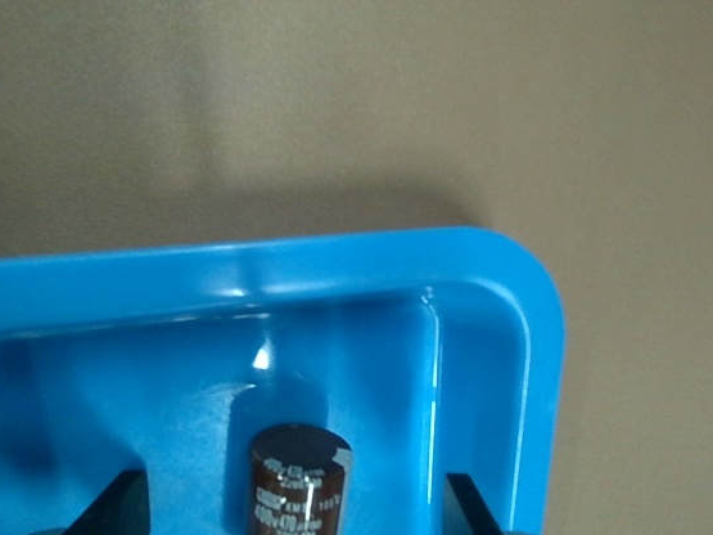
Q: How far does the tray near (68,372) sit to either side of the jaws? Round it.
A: left 6 cm
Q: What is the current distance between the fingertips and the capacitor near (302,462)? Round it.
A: approximately 4 cm
